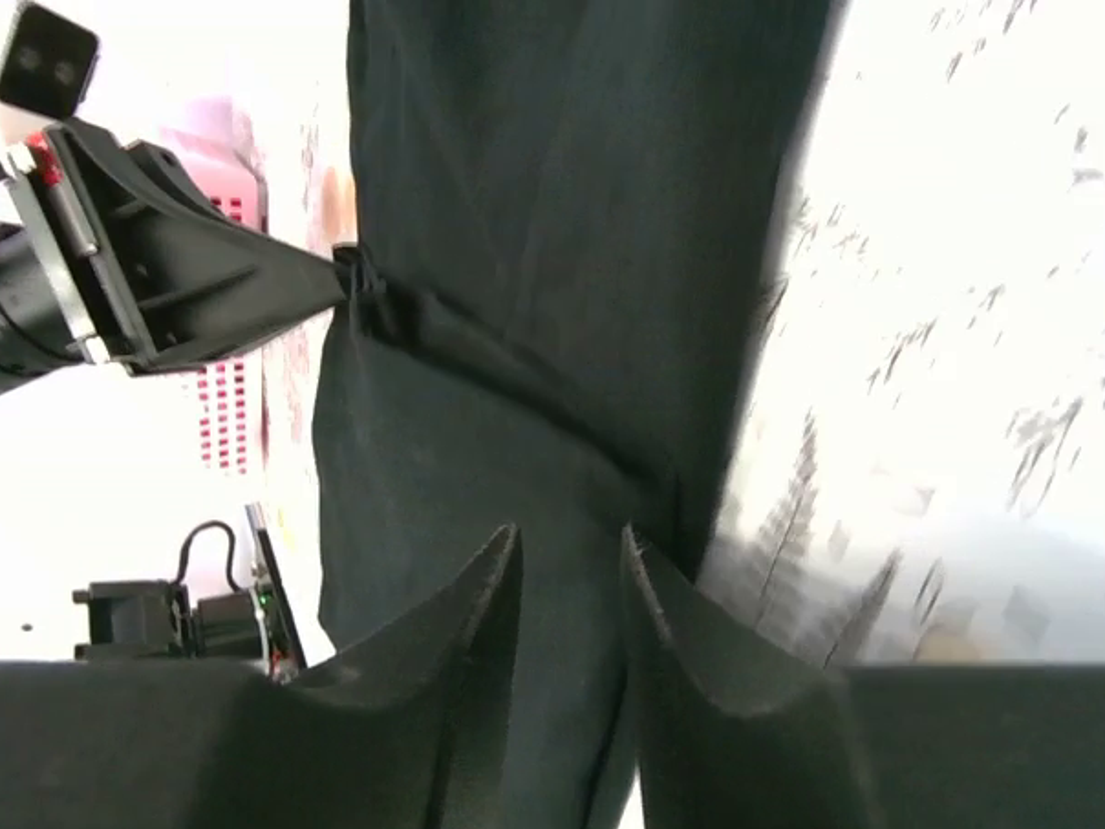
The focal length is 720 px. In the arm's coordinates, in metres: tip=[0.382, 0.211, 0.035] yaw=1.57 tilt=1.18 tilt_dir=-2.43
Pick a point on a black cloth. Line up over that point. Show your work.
Black cloth: at (566, 160)
Going straight down, the gripper lands at: (653, 528)
Error right in the image ≈ -0.021 m
Error up in the image ≈ 0.084 m
Image right, in the arm's axes = (cos(yaw), sin(yaw)) = (cos(1.57), sin(1.57)) = (0.001, 1.000)
Image up, in the arm's axes = (-sin(yaw), cos(yaw)) = (-1.000, 0.001)
Move = error right · image right + error up · image up = -0.021 · (0.001, 1.000) + 0.084 · (-1.000, 0.001) = (-0.084, -0.021) m
New position = tip + move = (0.382, 0.211) + (-0.084, -0.021) = (0.298, 0.190) m
Distance to move = √((-0.084)² + (-0.021)²) = 0.087 m
Already lined up (within 0.02 m)? 0.087 ≥ 0.02, so no
